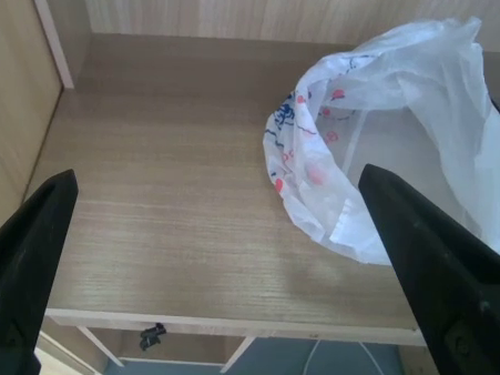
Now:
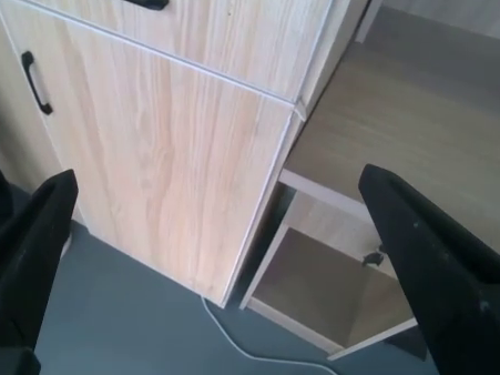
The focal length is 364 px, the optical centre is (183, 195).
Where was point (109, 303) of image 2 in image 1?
out of view
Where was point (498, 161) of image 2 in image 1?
[228, 186]
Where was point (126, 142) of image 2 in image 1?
out of view
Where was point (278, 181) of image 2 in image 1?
hidden
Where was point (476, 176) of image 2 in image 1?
[207, 215]
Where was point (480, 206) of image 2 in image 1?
[214, 252]
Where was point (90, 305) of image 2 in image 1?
out of view
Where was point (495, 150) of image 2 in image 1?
[224, 173]
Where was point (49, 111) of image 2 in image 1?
out of view
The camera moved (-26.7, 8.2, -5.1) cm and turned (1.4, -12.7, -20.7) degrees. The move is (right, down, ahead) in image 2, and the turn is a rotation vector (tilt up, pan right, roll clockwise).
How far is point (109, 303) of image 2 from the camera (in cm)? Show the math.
Match in image 1: out of view, so can't triangulate
Depth ≈ 102.8 cm
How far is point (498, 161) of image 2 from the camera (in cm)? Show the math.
Match in image 1: (228, 186)
Lens distortion: small
Corrected for the turn = (228, 186) rotated by (-1.4, 12.7, 20.7) degrees = (311, 227)
Shift in x = 311 − 498 = -187 px
Pixels from centre = 311 − 183 = 128 px
Depth = (focal length × move right − pixels from centre × move ahead) ÷ shift = (364 × (-26.7) − 128 × (-5.1)) ÷ (-187) = (-9718.8 − (-652.8)) ÷ (-187) = -9066 ÷ (-187) = 48.5 cm
